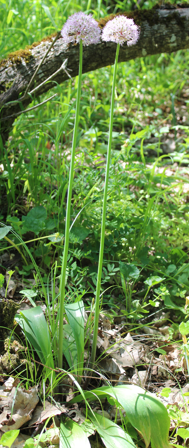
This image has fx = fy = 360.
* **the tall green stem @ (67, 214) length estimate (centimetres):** 62
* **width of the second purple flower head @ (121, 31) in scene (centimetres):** 6
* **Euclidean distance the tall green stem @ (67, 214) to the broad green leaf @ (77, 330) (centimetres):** 26
